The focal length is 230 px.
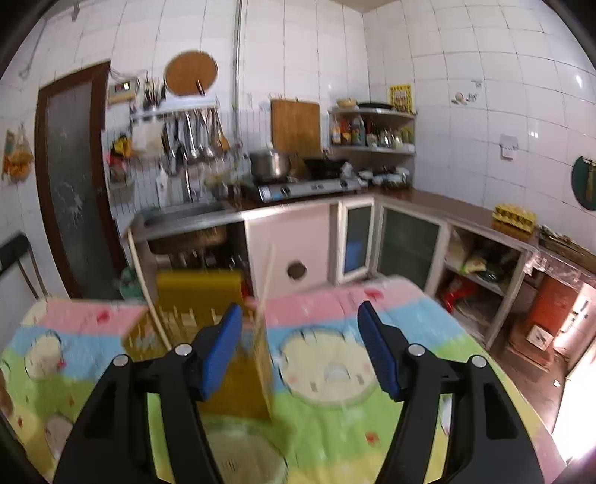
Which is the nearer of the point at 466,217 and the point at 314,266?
the point at 466,217

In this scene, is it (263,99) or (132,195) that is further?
(263,99)

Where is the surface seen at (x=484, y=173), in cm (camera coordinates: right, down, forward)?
(134.9, -51.8, 120.5)

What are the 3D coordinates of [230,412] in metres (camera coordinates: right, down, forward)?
(-0.081, 0.198, 0.208)

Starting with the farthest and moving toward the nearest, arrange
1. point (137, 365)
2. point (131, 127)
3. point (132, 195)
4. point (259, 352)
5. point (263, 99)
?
point (263, 99), point (132, 195), point (131, 127), point (259, 352), point (137, 365)

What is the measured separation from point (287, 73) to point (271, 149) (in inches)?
31.91

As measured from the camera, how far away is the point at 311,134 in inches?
67.07

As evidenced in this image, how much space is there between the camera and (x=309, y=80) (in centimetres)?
154.0

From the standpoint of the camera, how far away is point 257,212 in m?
1.104

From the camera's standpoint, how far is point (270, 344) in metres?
0.339

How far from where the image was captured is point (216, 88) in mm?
1225

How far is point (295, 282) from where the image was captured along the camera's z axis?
147.0 cm

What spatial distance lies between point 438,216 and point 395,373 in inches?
51.72

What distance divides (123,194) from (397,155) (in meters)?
2.180

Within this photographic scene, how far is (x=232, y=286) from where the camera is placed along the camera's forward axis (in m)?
0.234

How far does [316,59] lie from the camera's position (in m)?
1.483

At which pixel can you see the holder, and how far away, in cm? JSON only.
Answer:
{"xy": [209, 317], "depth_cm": 24.4}

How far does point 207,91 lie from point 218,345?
1650 millimetres
